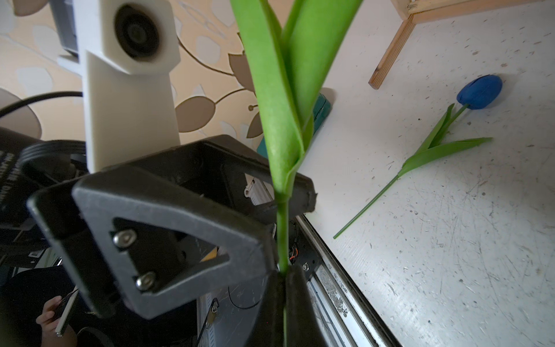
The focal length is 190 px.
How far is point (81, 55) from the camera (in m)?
0.090
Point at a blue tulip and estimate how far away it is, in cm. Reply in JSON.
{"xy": [480, 92], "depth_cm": 24.3}
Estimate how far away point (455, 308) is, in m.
0.223
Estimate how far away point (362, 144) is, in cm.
39.1
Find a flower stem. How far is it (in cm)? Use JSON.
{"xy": [396, 177], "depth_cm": 31.6}
